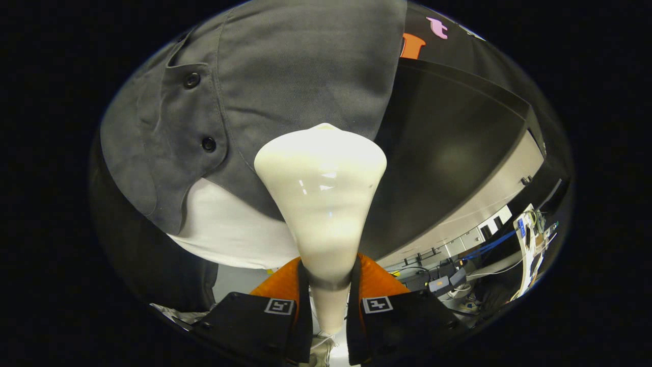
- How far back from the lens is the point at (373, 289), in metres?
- 0.083 m
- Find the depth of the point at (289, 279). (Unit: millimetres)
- 97 mm
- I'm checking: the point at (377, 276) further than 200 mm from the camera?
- No
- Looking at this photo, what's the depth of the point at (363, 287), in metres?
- 0.087 m
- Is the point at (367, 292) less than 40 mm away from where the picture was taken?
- No
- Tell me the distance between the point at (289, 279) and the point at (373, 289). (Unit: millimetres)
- 59 mm
